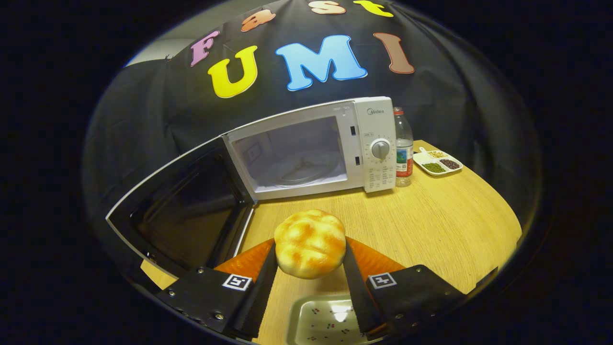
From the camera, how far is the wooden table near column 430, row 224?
21.0 cm
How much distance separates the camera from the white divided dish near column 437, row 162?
36.5 cm
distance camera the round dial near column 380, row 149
27.5 cm
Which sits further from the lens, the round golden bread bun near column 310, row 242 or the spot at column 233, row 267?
the round golden bread bun near column 310, row 242
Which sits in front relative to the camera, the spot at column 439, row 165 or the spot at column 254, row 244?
the spot at column 254, row 244
